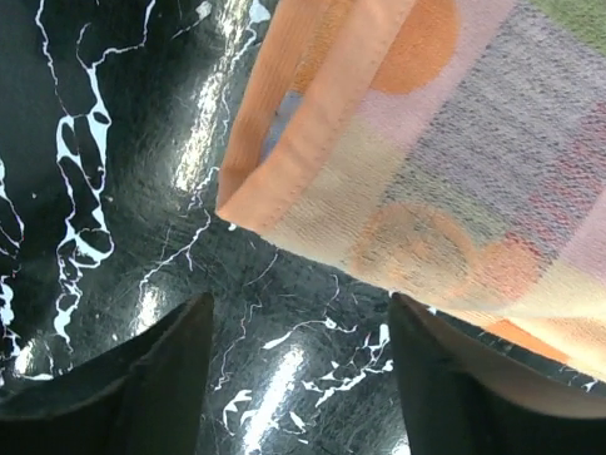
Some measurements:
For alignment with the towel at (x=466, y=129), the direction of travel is right.
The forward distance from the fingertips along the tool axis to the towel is 2.0 inches.
